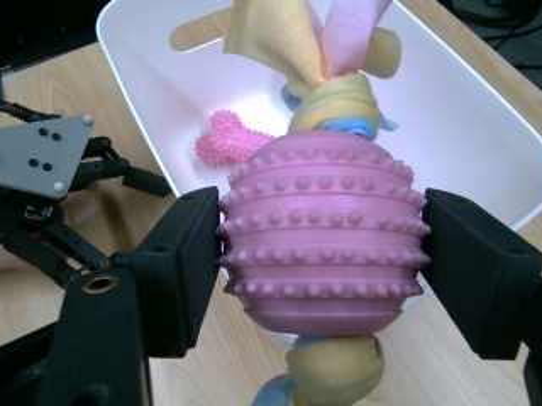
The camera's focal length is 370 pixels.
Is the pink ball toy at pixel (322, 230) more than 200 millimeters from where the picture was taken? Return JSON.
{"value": false}
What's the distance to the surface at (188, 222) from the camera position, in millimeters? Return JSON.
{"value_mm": 82}
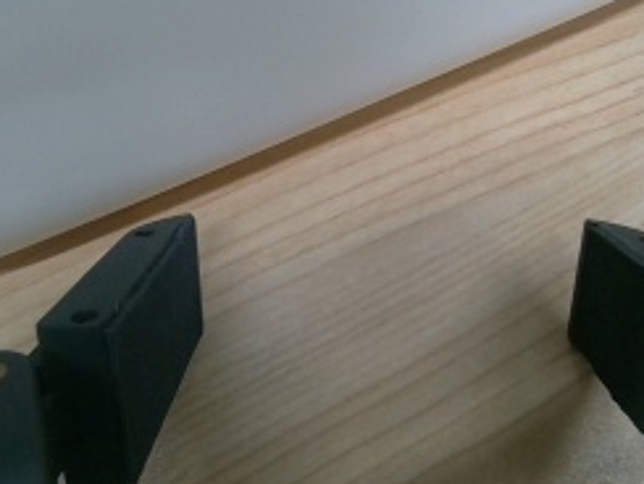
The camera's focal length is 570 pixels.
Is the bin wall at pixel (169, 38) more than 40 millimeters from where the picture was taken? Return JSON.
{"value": true}
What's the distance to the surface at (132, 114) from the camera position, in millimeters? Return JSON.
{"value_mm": 89}
